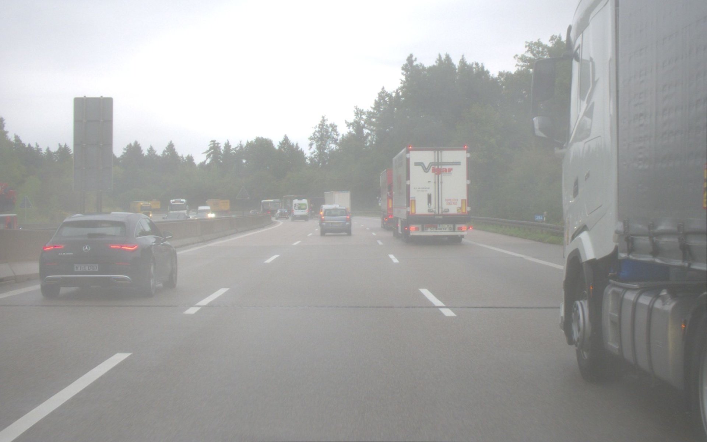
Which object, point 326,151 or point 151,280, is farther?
point 326,151

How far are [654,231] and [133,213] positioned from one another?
37.7 feet

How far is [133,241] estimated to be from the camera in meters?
18.7

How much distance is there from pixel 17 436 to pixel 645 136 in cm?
464

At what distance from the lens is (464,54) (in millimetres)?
50014

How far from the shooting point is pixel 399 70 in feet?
165

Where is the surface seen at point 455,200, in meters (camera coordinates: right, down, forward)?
(4.17, -0.62, 50.36)

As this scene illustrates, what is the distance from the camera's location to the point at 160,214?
18676 mm

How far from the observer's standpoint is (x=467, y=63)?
164 feet

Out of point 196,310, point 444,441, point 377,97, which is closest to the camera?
point 444,441

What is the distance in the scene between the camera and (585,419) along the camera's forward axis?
361 inches

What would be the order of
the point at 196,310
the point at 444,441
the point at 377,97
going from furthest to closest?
the point at 377,97
the point at 196,310
the point at 444,441

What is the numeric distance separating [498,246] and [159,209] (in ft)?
107

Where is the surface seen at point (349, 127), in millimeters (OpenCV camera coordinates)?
(-71, -3547, 50467)

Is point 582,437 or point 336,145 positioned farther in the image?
point 336,145

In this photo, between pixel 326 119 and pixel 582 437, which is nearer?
pixel 582 437

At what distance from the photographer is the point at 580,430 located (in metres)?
8.62

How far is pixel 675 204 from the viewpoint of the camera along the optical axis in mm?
7539

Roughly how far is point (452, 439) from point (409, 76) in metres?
42.5

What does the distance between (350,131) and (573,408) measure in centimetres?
4124

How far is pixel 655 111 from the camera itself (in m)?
8.62

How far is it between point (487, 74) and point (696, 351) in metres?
43.7

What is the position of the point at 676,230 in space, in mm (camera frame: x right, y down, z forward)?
(1929, 82, 7489)
